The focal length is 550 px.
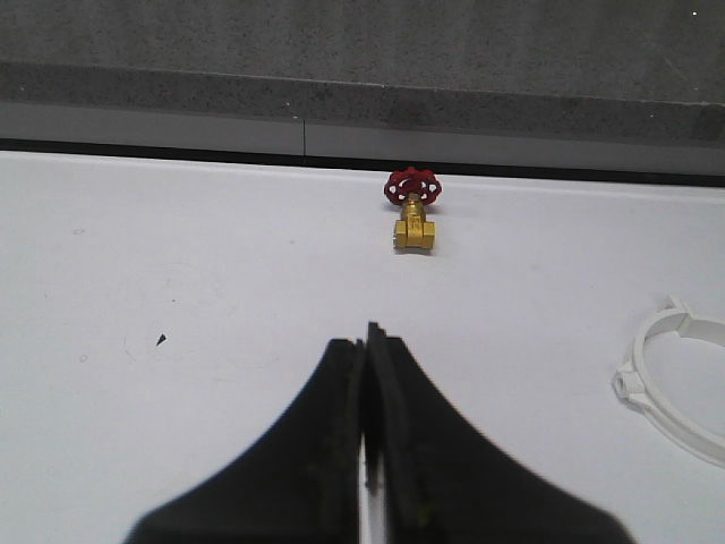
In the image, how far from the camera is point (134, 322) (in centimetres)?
41.3

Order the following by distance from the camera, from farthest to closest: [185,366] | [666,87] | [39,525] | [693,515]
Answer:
[666,87]
[185,366]
[693,515]
[39,525]

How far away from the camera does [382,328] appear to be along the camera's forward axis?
413mm

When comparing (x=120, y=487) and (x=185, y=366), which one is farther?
(x=185, y=366)

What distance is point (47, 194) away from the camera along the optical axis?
1.707 ft

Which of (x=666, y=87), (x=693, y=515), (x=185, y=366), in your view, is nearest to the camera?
(x=693, y=515)

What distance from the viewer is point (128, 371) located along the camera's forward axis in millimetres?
382

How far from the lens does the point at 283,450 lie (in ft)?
0.25

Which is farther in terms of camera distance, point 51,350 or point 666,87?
point 666,87

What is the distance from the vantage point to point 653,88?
521 millimetres

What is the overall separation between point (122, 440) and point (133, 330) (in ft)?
0.29

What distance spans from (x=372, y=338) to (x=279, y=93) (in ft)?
1.42

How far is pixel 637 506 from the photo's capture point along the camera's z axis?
329 mm

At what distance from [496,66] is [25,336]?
18.39 inches

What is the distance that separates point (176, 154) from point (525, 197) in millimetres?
357

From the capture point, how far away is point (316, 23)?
61.4 centimetres

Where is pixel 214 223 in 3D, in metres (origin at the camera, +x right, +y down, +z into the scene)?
(-0.134, -0.021, 0.500)

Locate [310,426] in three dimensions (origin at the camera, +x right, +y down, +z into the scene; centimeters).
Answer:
(-0.8, 2.7, 8.4)

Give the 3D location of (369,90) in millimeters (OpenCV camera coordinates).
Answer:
(6, -144, 512)

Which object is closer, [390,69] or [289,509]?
[289,509]

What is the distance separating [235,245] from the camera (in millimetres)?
481

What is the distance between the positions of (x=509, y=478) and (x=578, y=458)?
32.1cm

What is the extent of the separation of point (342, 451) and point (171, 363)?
341 mm
